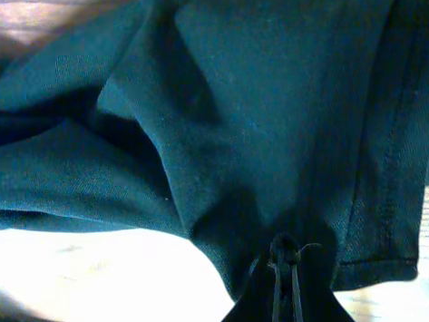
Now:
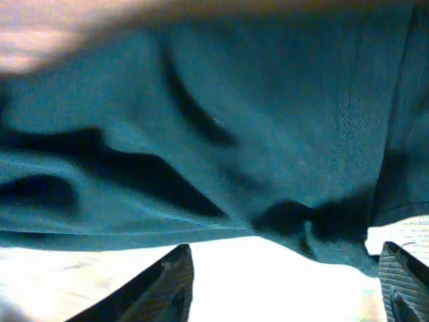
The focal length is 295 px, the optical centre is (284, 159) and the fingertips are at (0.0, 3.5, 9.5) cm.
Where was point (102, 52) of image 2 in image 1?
[101, 19]
